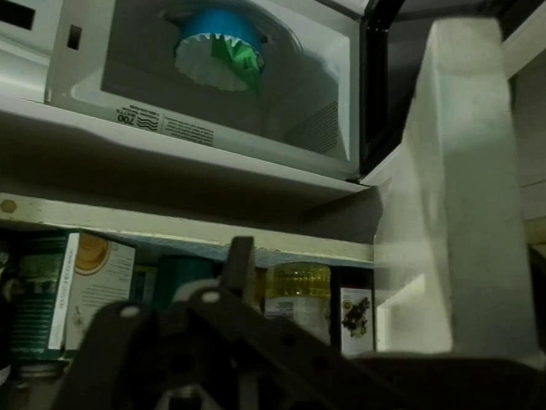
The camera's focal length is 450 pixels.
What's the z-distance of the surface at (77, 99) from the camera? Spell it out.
Forty-one centimetres.
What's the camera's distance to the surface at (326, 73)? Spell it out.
Sixty-five centimetres.
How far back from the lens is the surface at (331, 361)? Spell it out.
Eight centimetres.
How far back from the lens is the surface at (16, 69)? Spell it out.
Thirty-six centimetres.
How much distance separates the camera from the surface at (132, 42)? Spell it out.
Sixty-three centimetres.
